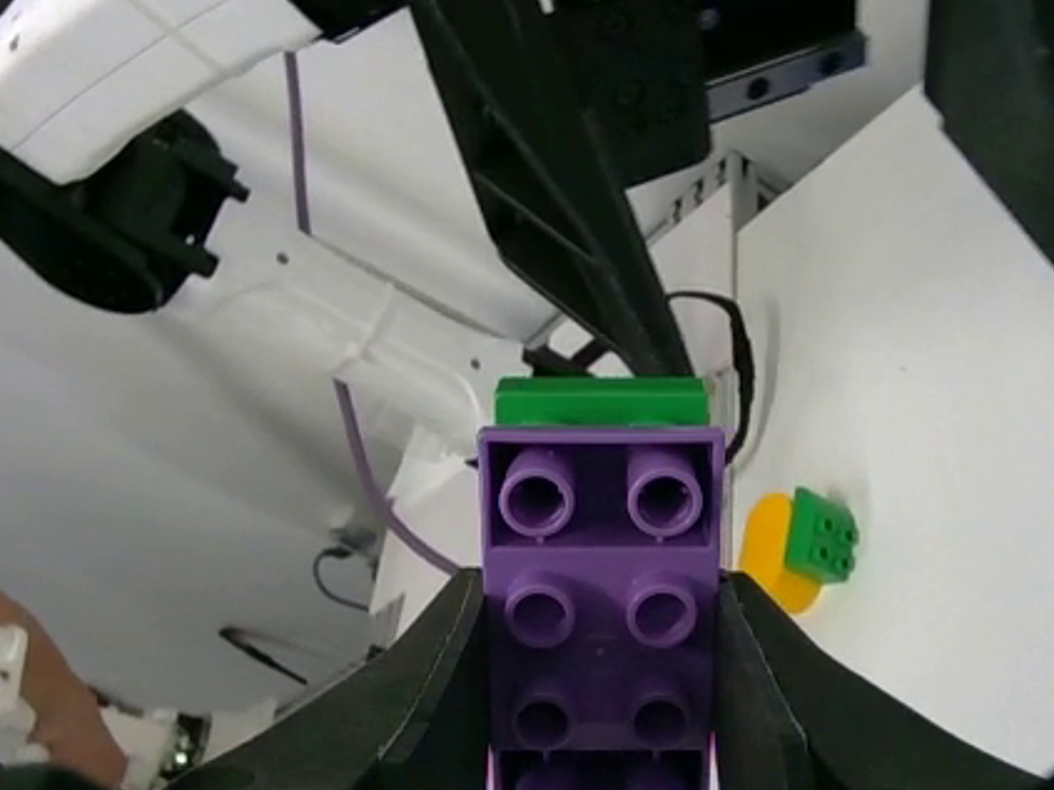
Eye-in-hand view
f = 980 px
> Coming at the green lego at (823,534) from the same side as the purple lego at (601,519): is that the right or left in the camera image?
Left
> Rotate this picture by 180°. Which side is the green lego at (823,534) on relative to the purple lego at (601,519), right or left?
Left
